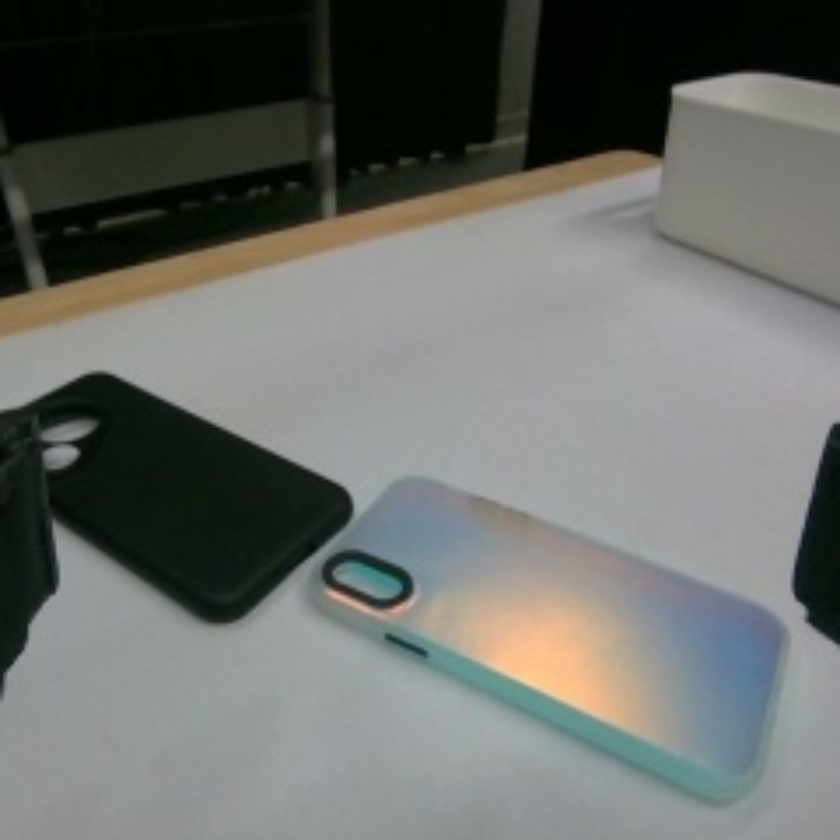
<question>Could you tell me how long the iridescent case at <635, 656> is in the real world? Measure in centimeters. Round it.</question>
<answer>15 cm</answer>
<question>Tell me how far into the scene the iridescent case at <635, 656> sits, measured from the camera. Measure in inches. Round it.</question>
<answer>9 in</answer>
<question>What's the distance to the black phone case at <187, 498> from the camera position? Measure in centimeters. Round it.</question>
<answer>30 cm</answer>
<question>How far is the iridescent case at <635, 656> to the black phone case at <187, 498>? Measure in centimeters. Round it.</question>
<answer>17 cm</answer>
